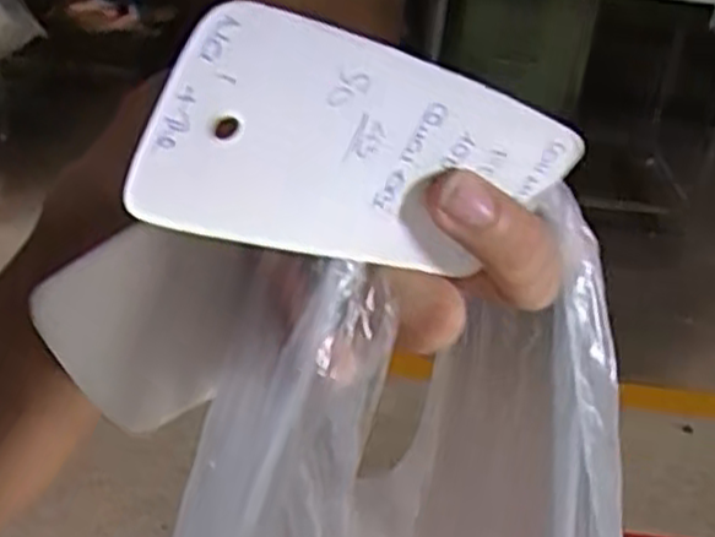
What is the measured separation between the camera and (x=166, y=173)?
18.4 centimetres

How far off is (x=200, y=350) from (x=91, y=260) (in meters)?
0.039

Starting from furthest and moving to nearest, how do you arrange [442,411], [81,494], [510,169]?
1. [81,494]
2. [442,411]
3. [510,169]

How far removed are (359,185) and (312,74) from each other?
36mm

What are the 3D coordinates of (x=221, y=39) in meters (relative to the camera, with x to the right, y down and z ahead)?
(-0.025, -0.042, 0.170)

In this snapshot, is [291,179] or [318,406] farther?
[318,406]

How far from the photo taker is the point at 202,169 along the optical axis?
0.619ft

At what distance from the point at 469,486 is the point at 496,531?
0.027 m

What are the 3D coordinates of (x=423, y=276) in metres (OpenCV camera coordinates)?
(0.017, 0.002, 0.236)

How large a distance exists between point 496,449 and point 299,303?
0.436 ft

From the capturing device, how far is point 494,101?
20.4 centimetres

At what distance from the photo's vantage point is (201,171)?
188 millimetres

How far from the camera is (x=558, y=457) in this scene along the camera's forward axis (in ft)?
1.037

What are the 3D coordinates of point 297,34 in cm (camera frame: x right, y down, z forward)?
(-1.1, -4.4, 17.4)

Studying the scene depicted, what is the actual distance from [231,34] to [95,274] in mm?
103

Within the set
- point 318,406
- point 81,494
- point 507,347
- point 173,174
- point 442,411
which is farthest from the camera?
point 81,494

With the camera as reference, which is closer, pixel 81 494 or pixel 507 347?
pixel 507 347

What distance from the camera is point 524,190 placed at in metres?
0.226

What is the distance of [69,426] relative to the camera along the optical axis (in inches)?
13.06

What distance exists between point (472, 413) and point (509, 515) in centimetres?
5.9

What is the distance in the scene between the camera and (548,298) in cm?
24.1

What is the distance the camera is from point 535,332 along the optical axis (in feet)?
0.884

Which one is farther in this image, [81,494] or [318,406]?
[81,494]
